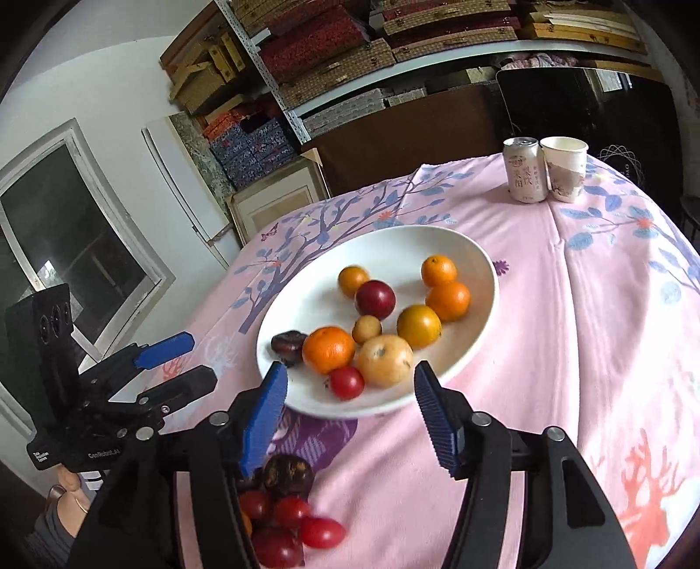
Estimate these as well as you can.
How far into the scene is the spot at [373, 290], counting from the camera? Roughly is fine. Roughly 0.26m
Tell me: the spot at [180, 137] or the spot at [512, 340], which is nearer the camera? The spot at [512, 340]
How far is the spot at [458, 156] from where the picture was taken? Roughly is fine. Roughly 0.95m
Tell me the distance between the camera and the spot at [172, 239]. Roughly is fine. Roughly 1.19m
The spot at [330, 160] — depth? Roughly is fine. Roughly 1.15m
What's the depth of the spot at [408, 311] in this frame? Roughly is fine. Roughly 0.22m
